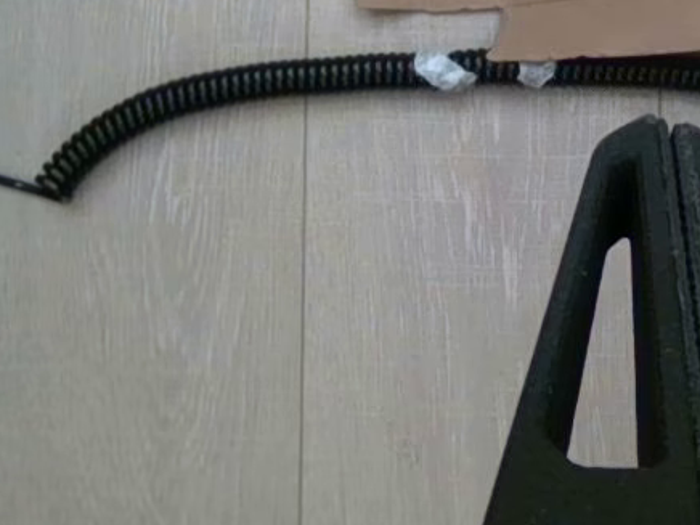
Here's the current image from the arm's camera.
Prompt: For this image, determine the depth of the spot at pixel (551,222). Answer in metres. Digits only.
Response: 0.597

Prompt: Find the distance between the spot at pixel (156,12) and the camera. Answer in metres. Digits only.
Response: 0.638

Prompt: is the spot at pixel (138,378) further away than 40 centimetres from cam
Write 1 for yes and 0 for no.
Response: 1

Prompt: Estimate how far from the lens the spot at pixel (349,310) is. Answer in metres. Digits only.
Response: 0.626

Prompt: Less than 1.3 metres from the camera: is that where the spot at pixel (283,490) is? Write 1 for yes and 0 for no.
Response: 1

